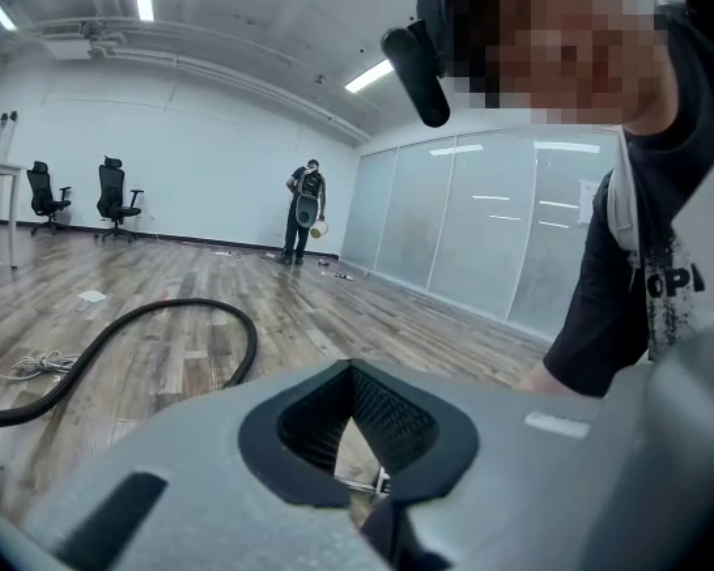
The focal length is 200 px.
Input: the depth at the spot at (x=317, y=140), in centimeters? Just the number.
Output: 324.7
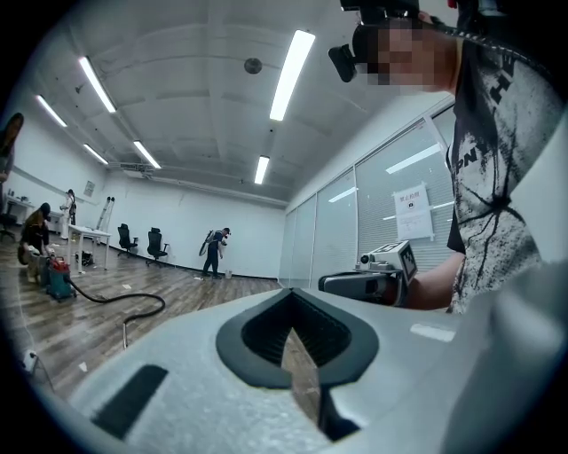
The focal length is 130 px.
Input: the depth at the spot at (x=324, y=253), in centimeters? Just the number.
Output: 216.7
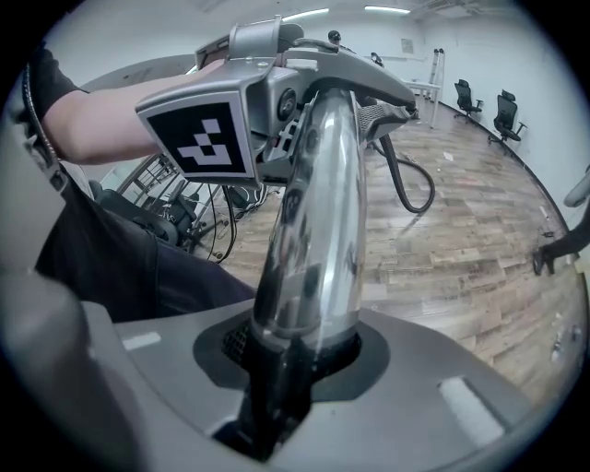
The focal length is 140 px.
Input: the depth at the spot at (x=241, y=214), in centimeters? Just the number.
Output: 138.9
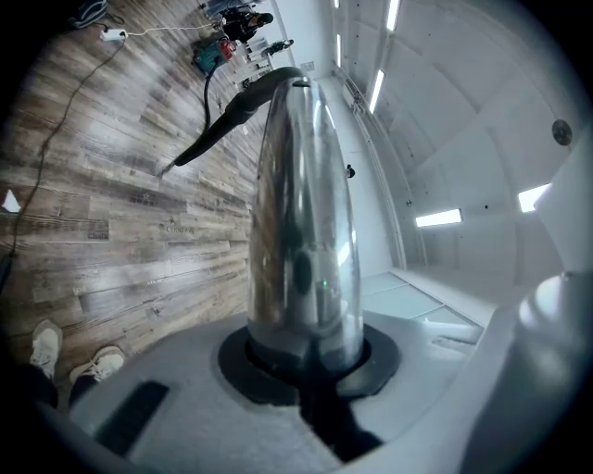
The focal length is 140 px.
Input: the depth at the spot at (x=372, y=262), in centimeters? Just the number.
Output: 373.2
